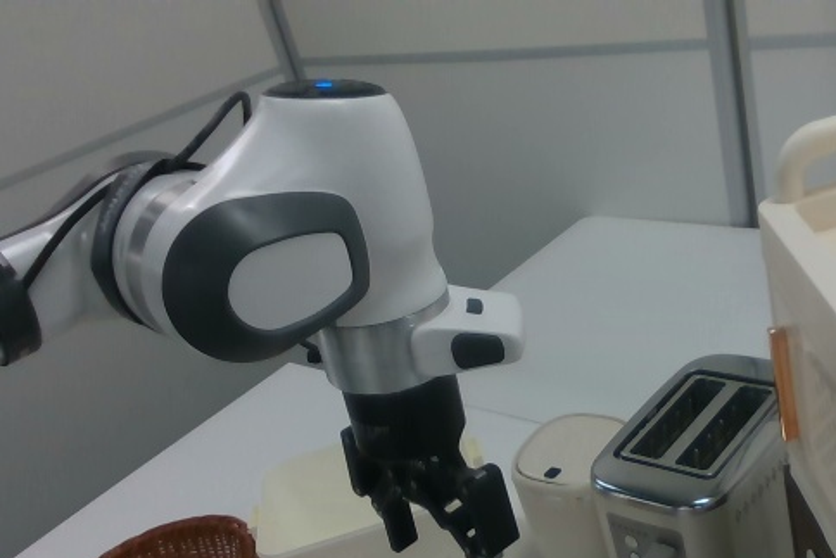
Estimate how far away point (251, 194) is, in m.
0.543
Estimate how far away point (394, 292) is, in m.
0.614
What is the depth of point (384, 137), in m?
0.579
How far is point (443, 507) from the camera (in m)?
0.698
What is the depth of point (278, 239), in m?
0.537
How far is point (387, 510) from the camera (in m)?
0.770
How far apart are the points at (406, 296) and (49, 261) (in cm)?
19.9
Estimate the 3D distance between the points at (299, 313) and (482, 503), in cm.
18.2
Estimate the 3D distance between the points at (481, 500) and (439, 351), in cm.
10.1
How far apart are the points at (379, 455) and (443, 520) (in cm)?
6.3
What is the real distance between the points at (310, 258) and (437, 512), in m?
0.213
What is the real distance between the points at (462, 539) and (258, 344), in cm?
21.2
